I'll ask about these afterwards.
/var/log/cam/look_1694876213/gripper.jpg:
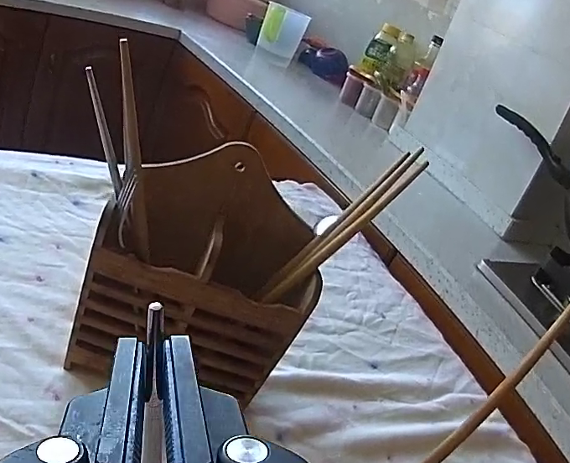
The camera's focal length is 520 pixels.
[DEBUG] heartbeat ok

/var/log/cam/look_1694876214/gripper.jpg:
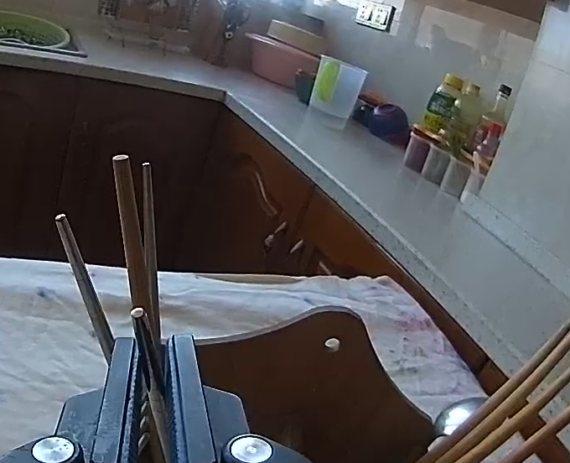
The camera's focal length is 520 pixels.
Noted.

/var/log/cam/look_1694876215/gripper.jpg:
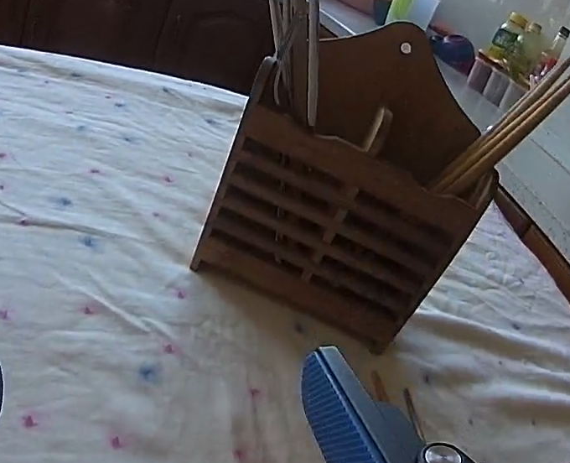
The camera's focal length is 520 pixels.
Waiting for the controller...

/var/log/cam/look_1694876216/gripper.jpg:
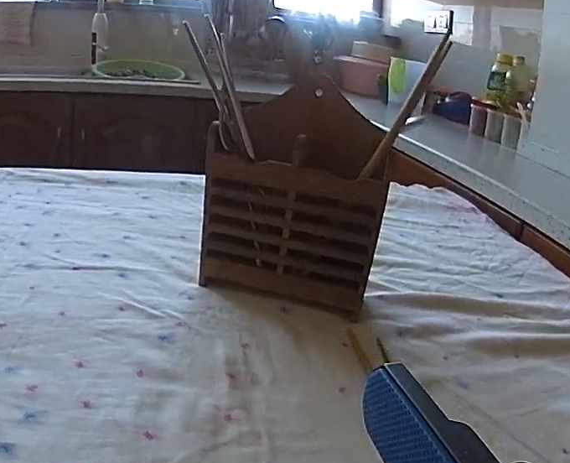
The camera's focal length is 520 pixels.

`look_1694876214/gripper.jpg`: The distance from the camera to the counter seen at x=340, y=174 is 91 cm.
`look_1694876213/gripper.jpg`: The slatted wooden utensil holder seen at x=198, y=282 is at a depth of 32 cm.
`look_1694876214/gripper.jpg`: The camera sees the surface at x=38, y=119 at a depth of 107 cm.
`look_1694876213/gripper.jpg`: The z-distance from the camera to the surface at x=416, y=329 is 62 cm.
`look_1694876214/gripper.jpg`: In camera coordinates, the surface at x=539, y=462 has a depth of 46 cm.
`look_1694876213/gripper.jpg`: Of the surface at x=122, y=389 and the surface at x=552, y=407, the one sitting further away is the surface at x=552, y=407.
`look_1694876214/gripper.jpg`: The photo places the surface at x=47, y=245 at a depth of 124 cm.
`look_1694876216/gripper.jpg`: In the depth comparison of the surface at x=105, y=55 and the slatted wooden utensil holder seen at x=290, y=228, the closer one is the slatted wooden utensil holder seen at x=290, y=228.
